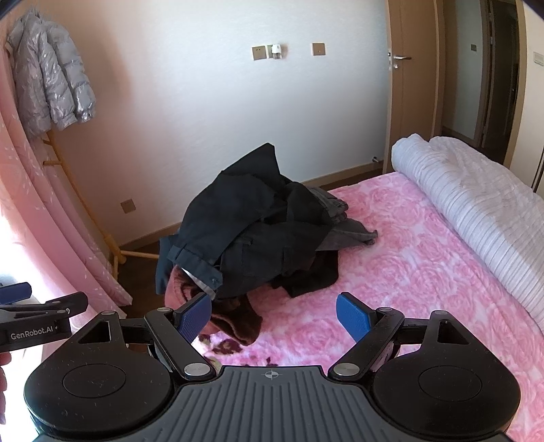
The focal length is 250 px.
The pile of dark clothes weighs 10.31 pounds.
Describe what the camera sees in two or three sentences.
A pile of dark clothing lies at the edge of a bed with a pink patterned cover, in a room with white walls and a wooden door. A grey puffer jacket hangs on a wooden stand to the left, next to a pink curtain. Black gripper parts fill the bottom of the view.
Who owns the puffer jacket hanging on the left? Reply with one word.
Unknown
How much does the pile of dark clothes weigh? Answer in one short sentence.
The pile of dark clothes weighs 10.31 pounds.
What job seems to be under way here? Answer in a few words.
Possibly sorting or tidying clothes.
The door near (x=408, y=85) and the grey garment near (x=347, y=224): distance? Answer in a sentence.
I get 151.0cm.
